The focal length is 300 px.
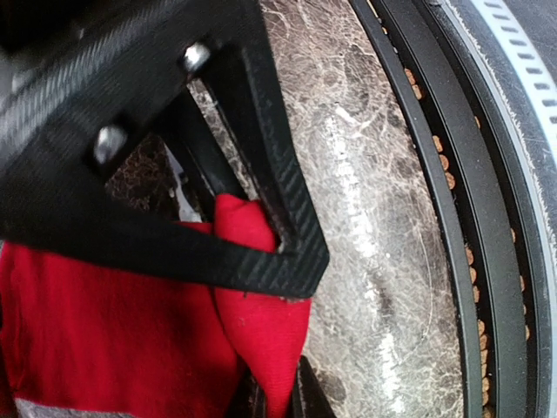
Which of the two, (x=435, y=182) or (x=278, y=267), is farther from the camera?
(x=435, y=182)

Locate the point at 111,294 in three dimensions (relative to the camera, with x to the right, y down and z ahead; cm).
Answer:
(-6.2, 3.3, 10.1)

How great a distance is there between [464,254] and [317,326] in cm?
6.7

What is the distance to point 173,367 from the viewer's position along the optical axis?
94 millimetres

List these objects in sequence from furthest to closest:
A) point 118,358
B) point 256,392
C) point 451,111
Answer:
1. point 451,111
2. point 118,358
3. point 256,392

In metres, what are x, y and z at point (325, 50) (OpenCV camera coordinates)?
(0.025, -0.074, 0.123)

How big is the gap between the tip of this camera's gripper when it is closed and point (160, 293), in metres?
0.048

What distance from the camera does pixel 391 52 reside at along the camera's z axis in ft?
0.402

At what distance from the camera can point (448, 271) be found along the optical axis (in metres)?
0.104

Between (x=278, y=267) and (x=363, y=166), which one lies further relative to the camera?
(x=363, y=166)

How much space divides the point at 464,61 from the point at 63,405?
25.7 cm

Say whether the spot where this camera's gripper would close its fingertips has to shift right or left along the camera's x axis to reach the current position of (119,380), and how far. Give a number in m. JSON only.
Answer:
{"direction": "left", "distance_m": 0.061}

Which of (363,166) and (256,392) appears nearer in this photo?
(256,392)

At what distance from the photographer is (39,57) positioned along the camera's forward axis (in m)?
0.027

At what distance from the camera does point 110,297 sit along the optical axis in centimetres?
10.1

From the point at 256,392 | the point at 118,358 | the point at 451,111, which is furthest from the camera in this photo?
the point at 451,111

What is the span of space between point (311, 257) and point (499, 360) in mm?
109

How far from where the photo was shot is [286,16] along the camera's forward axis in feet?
0.419

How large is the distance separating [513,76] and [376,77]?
3.47 inches

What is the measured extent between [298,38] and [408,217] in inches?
3.70

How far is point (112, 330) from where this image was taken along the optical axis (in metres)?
0.098

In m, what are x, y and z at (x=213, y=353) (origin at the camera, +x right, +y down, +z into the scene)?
(-0.020, 0.050, 0.094)

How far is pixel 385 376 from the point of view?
0.318 feet

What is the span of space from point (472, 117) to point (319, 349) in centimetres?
12.4

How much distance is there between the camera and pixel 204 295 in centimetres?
10.0

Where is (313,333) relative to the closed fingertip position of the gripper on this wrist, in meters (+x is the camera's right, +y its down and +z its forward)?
(0.013, -0.007, 0.010)

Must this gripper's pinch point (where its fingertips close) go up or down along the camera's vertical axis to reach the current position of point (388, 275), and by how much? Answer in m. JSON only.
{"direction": "up", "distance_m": 0.027}
